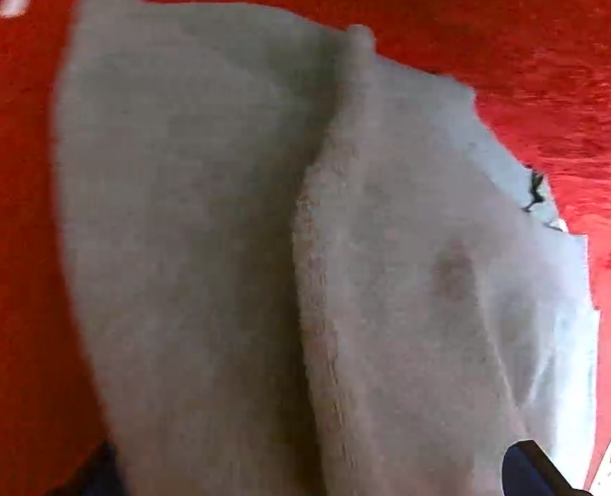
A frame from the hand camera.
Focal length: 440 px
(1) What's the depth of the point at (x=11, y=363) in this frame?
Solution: 10.9 centimetres.
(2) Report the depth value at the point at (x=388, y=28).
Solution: 19.8 centimetres.
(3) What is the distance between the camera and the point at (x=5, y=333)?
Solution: 10.9 centimetres.
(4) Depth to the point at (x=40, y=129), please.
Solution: 11.8 centimetres.
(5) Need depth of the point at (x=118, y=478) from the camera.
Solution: 9.2 centimetres.
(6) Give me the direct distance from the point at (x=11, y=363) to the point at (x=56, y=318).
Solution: 2.1 centimetres.
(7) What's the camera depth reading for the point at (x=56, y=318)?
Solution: 12.0 centimetres.
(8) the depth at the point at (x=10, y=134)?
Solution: 11.1 centimetres.
